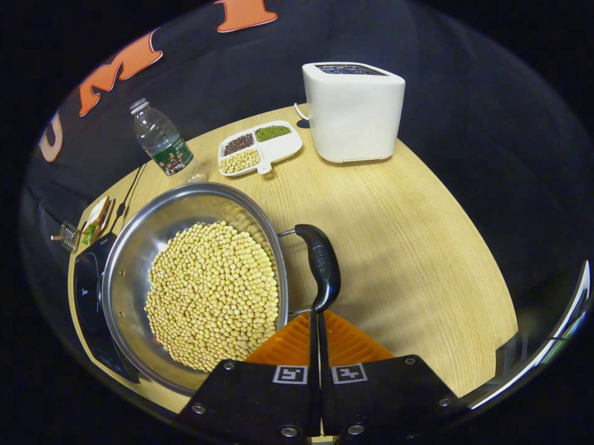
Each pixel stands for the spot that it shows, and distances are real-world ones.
direct distance the point at [413, 207]–the point at [240, 245]: 22.2 cm
measured depth of the point at [409, 157]: 27.5 cm
measured depth of the point at [455, 321]: 13.3 cm
closest between the point at [369, 149] and the point at [430, 133]: the point at [369, 149]
